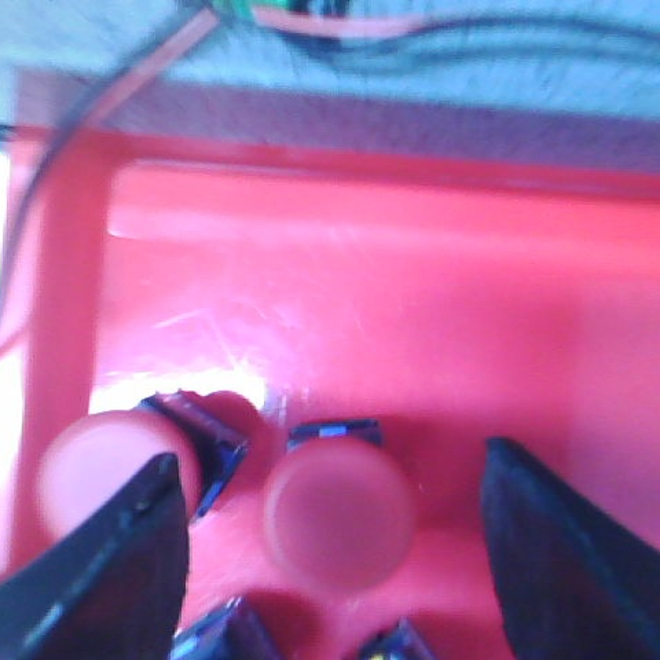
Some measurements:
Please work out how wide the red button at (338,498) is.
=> 37 mm
